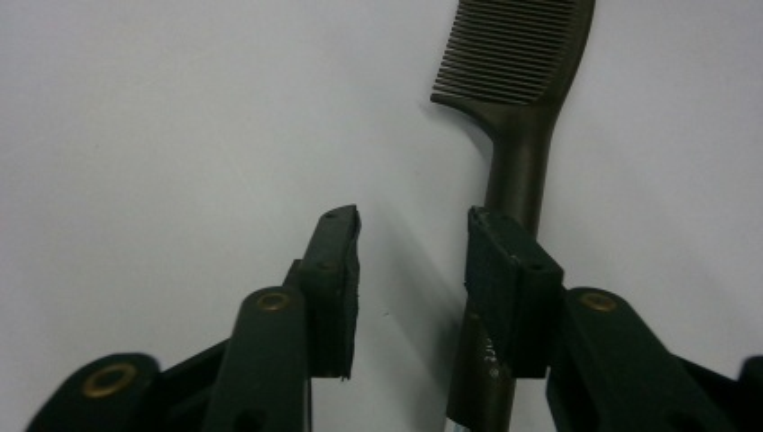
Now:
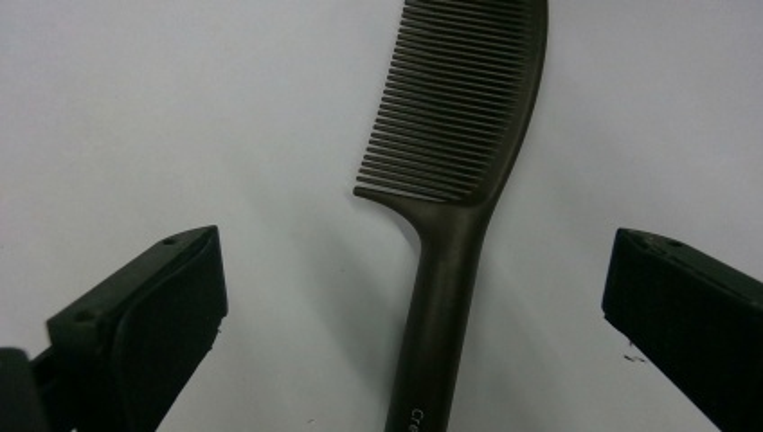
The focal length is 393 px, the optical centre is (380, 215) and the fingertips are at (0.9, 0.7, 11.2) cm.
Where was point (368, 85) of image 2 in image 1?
[444, 9]
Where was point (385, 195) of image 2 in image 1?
[460, 100]
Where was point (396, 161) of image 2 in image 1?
[468, 72]
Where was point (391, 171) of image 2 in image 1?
[463, 81]
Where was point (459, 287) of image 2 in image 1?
[534, 174]
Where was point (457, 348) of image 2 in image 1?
[535, 224]
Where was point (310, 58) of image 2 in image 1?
out of view
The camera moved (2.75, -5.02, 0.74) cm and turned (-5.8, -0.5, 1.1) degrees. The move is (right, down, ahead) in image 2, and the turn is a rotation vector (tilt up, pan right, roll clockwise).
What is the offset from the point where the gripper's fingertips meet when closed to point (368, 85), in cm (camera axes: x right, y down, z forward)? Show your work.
Same point in image 1: (444, 9)
Lens distortion: small
Without the rotation = (444, 9) rotated by (5.8, 0.5, -1.1) degrees = (447, -46)
Parallax in y = -46 - 85 = -131 px
Pixels from centre = -46 - 215 = -261 px
Depth = (focal length * move down - pixels from centre * move ahead) / parallax = (393 * (-5.02) - (-261) * 0.74) / (-131) = (-1972.86 - (-193.14)) / (-131) = -1779.72 / (-131) = 13.6 cm
Right of the camera = (x - centre x) * depth / focal length = (368 - 380) * 13.6 / 393 = -0.4 cm
Down from the camera = (y - centre y) * depth / focal length = (85 - 215) * 13.6 / 393 = -4.5 cm
Offset = (right, down, depth) - fingertips = (-0.4, -4.5, 13.6) - (0.9, 0.7, 11.2) = (-1.3, -5.2, 2.4) cm
Is that point where the fingertips would close? no
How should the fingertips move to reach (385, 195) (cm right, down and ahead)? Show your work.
Same point in image 1: (460, 100)
Lens distortion: small
Without the rotation = (460, 100) rotated by (5.8, 0.5, -1.1) degrees = (464, 53)
Parallax in y = 53 - 195 = -142 px
Pixels from centre = 53 - 215 = -162 px
Depth = (focal length * move down - pixels from centre * move ahead) / parallax = (393 * (-5.02) - (-162) * 0.74) / (-142) = (-1972.86 - (-119.88)) / (-142) = -1852.98 / (-142) = 13.0 cm
Right of the camera = (x - centre x) * depth / focal length = (385 - 380) * 13.0 / 393 = 0.2 cm
Down from the camera = (y - centre y) * depth / focal length = (195 - 215) * 13.0 / 393 = -0.7 cm
Offset = (right, down, depth) - fingertips = (0.2, -0.7, 13.0) - (0.9, 0.7, 11.2) = (-0.7, -1.4, 1.8) cm
Is that point where the fingertips would close? no
